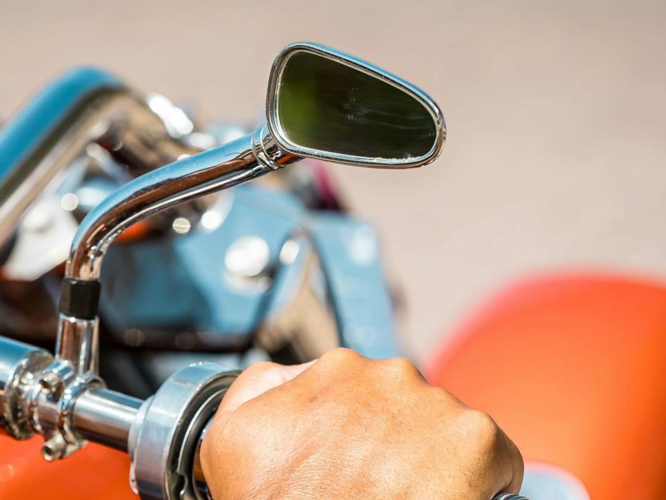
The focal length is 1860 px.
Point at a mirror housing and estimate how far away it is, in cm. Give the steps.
Pixel: (349, 111)
Edges: (269, 85), (443, 141)
Apparent size = √((443 − 269)² + (141 − 85)²) = 183 px
Physical size ≈ 8.4 cm
Depth = focal length × physical size ÷ apparent size = 1860 × 8.4 ÷ 183 = 85.4 cm
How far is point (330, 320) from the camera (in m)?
1.093
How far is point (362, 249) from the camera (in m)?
1.136
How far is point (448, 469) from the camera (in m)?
0.836
